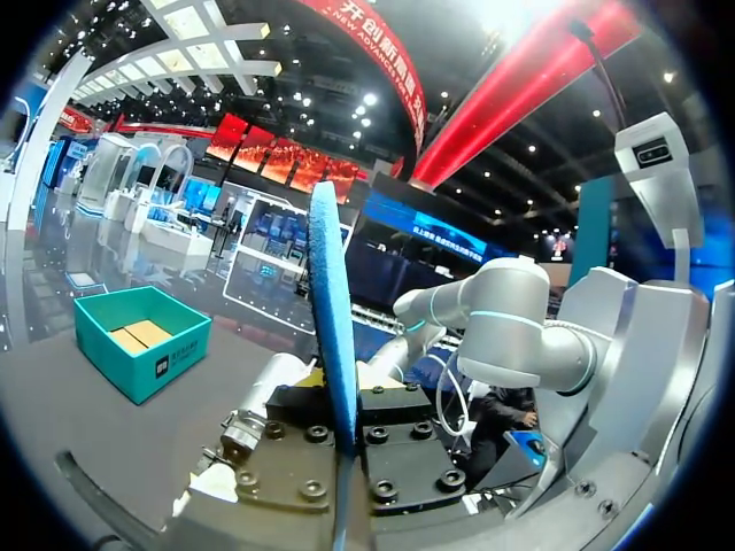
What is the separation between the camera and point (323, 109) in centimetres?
503.0

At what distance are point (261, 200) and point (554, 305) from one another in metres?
8.232

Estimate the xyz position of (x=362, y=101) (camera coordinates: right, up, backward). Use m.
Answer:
(0.068, 3.804, -4.366)

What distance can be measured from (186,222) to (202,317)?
544.6 centimetres

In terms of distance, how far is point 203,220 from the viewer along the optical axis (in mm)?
4982

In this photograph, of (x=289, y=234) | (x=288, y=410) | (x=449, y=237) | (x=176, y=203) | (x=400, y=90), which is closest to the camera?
(x=288, y=410)

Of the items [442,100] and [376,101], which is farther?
[376,101]

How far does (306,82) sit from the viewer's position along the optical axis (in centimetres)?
414.0

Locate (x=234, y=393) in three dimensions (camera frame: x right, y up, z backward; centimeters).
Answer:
(-35.7, -34.1, -57.3)

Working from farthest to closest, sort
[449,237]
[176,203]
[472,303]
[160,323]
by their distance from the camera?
[176,203] → [449,237] → [160,323] → [472,303]

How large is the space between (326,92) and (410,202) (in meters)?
4.206

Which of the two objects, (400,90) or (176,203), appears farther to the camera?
(176,203)

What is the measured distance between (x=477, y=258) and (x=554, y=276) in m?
5.126

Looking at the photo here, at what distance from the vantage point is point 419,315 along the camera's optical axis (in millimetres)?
597

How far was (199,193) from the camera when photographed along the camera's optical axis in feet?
17.180

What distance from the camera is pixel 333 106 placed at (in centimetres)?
481.1

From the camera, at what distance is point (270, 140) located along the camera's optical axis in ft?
19.736

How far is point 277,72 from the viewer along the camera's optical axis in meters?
3.585

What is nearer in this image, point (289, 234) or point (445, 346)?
point (445, 346)

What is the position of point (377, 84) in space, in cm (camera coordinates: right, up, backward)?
(35.8, 378.3, -373.9)

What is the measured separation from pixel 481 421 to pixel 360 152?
690.6 centimetres

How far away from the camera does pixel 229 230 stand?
5.519 m

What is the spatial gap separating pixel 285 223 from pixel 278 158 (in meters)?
1.997
